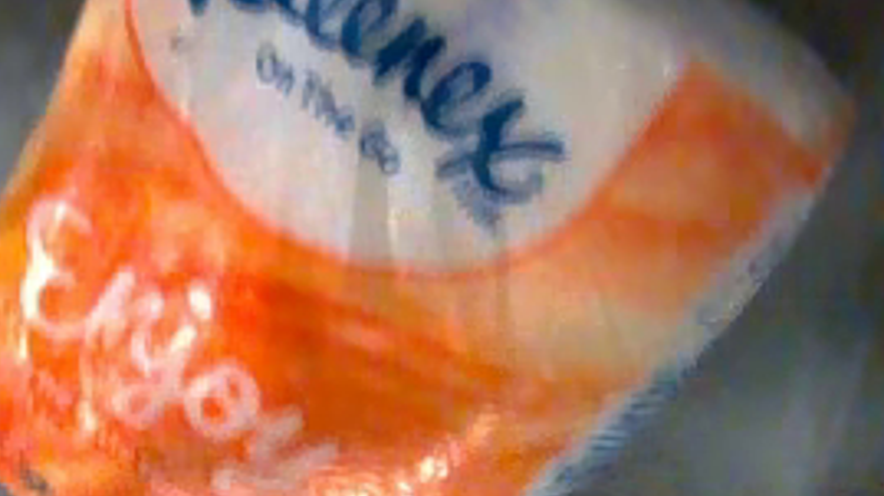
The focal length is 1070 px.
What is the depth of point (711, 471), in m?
0.097
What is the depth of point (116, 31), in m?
0.074
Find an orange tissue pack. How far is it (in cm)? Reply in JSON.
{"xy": [432, 152], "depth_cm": 6.8}
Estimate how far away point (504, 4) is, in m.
0.064
